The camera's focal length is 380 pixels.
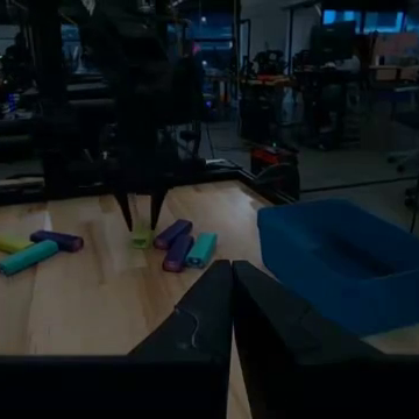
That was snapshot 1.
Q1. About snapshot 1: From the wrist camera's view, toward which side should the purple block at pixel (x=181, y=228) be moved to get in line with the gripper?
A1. right

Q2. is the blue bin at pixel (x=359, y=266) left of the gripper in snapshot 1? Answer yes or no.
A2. no

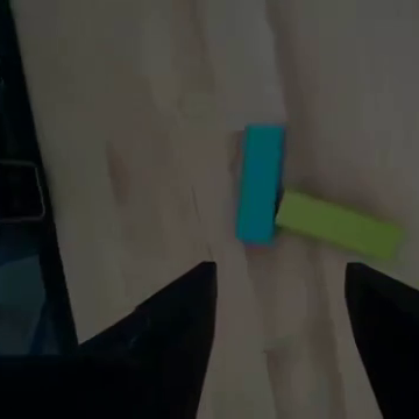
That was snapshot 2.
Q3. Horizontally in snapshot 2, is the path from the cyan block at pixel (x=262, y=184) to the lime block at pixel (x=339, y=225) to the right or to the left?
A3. right

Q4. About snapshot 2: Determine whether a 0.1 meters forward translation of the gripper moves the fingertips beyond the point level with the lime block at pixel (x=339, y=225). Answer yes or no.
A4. no

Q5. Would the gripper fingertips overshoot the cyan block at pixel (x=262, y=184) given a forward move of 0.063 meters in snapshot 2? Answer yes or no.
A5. no

